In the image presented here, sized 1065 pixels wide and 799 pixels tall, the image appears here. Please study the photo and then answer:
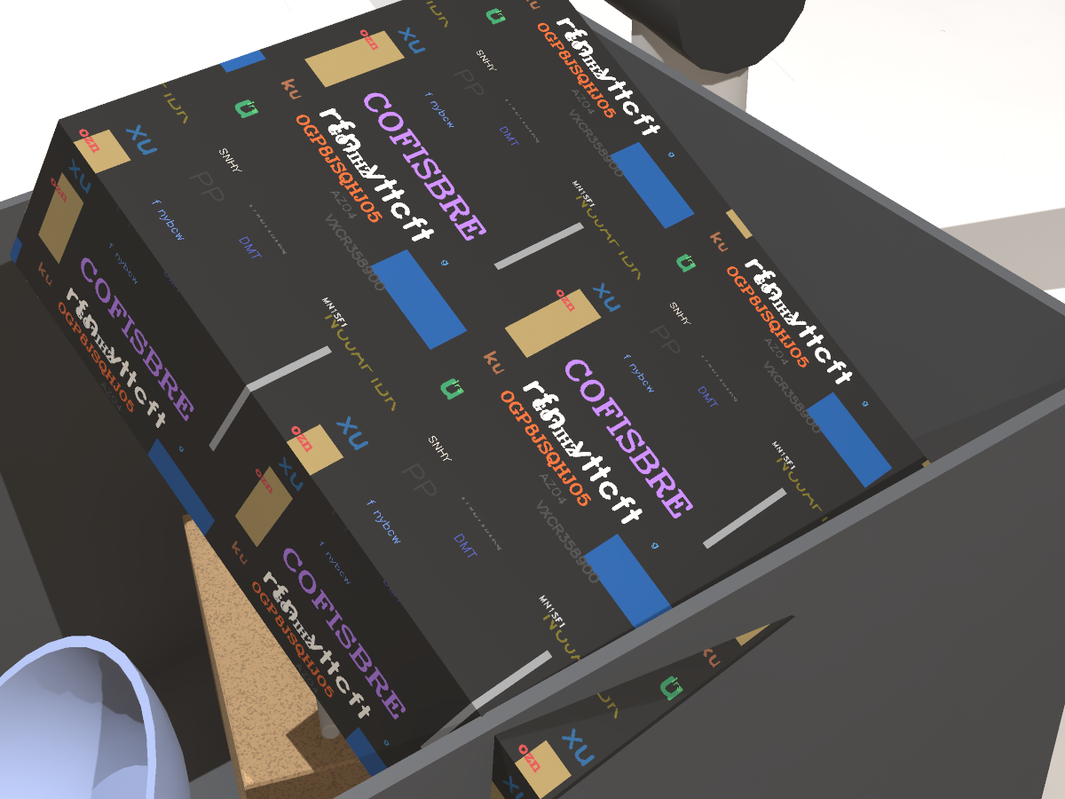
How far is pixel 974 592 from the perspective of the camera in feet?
1.594

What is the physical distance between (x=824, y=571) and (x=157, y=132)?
189 millimetres

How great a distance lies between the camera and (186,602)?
0.676 metres

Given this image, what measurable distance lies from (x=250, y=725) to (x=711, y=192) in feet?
0.692

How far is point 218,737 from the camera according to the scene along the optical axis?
663 millimetres

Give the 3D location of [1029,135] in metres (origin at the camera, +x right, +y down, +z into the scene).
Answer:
(0.272, -0.145, 0.988)

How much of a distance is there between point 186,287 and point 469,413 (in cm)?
7.1

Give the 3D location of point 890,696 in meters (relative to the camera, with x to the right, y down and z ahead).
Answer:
(0.097, 0.080, 0.487)

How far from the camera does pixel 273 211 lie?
0.425m

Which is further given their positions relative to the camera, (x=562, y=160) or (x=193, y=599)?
(x=193, y=599)

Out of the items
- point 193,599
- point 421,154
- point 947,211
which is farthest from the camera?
point 947,211

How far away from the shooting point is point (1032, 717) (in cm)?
55.3

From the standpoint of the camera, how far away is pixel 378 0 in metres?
1.130

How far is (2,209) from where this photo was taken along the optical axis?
21.41 inches

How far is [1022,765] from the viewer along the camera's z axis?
56.8 cm

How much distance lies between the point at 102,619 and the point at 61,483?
67 mm

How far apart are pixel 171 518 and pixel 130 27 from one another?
0.545 meters

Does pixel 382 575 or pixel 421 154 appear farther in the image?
pixel 421 154

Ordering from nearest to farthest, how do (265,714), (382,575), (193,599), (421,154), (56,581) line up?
(382,575) < (421,154) < (265,714) < (56,581) < (193,599)

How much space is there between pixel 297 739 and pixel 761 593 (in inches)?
7.10

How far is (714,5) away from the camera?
733 millimetres

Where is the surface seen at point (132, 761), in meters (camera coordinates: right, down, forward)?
(-0.105, 0.095, 0.474)
